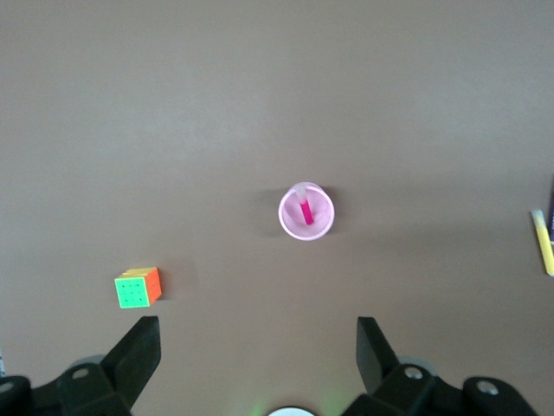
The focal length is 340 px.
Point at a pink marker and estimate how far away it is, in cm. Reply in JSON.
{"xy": [300, 190], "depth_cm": 55.2}
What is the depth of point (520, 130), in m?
0.591
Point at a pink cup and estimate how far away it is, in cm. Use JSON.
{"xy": [303, 231], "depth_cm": 58.9}
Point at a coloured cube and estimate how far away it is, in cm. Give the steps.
Location: (137, 286)
Opposite edges: (116, 290), (159, 285)
Apparent size = √((159 - 116)² + (290 - 285)²) = 43 px
Real size ≈ 8.1 cm
Depth = focal length · real size / apparent size = 340 · 8.1 / 43 = 64.0 cm
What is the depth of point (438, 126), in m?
0.600
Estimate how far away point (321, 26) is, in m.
0.585
